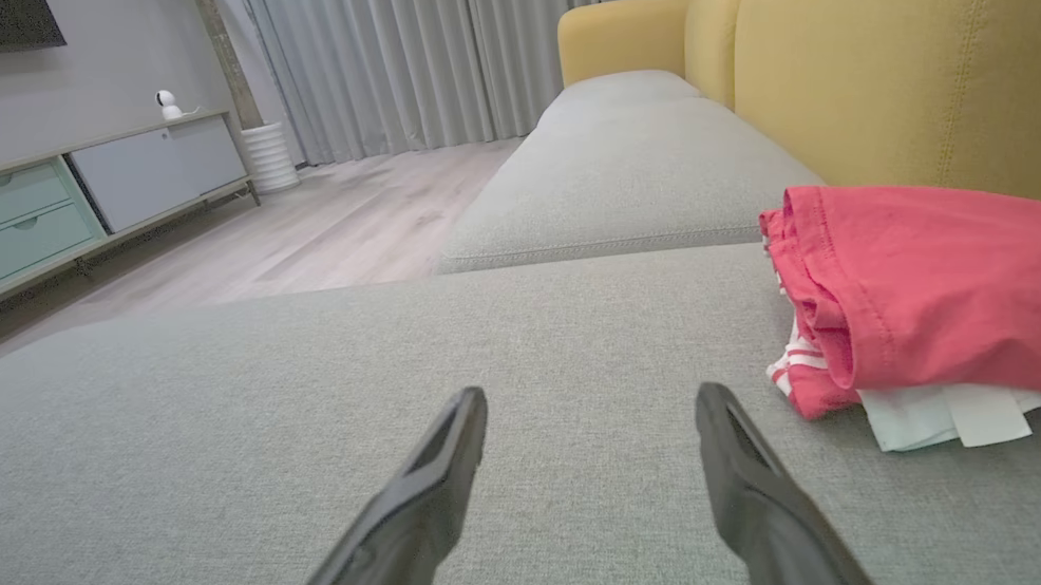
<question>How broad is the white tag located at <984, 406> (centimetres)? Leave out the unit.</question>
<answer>2.6</answer>
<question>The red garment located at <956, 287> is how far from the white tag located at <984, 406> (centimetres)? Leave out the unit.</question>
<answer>5.2</answer>
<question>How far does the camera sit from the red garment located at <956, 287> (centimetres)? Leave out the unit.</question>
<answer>22.4</answer>
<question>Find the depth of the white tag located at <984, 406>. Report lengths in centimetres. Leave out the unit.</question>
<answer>21.3</answer>
